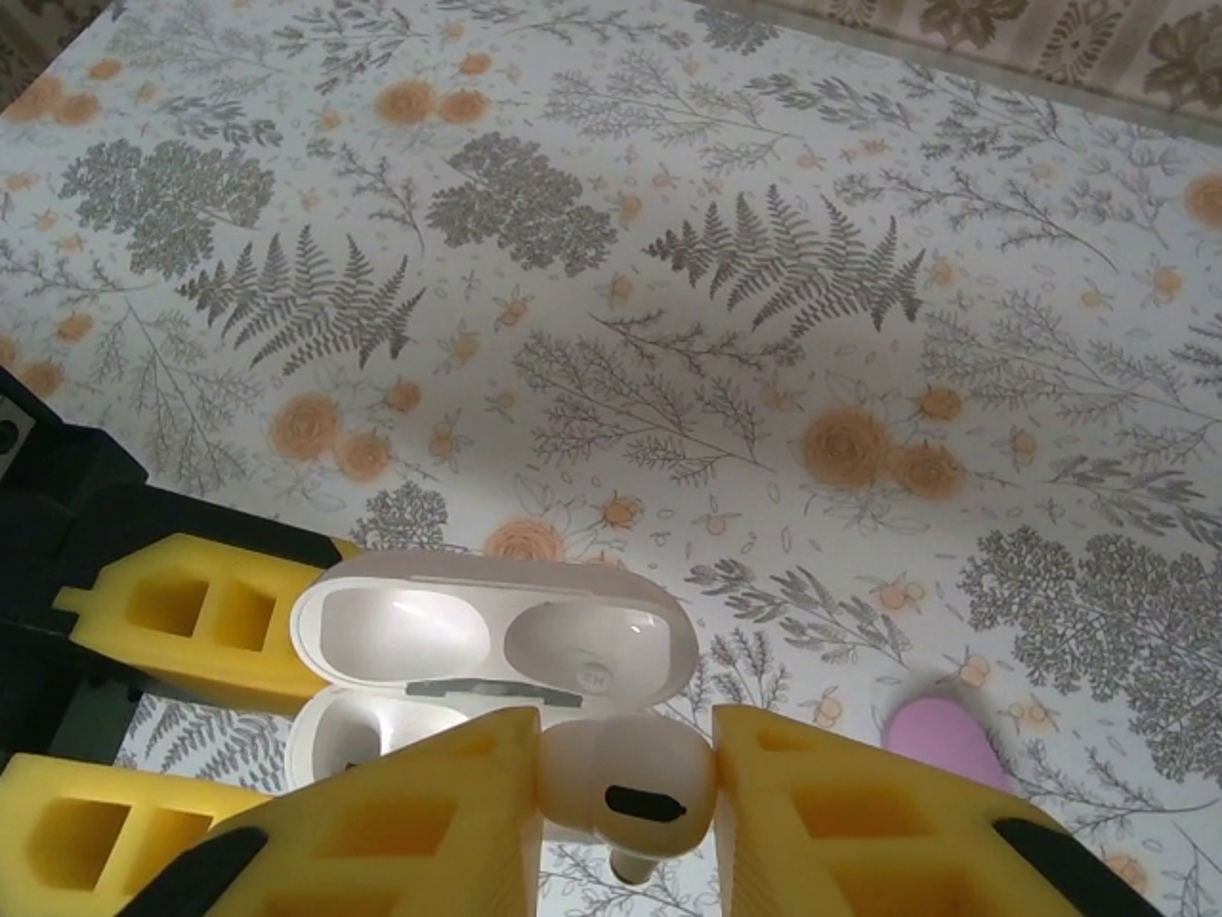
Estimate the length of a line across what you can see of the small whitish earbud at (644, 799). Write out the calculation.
Physical size ≈ 2.0 cm
Edges: (539, 799), (715, 799)
Size in pixels = 715 - 539 = 176 px
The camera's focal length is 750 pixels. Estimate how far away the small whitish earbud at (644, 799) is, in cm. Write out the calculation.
Depth = focal length * physical size / size in pixels = 750 * 2.0 / 176 = 8.5 cm
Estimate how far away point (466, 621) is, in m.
0.109
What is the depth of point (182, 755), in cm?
35.2
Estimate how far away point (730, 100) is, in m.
0.474
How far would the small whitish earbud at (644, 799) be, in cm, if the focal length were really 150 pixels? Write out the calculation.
Depth = focal length * physical size / size in pixels = 150 * 2.0 / 176 = 1.7 cm
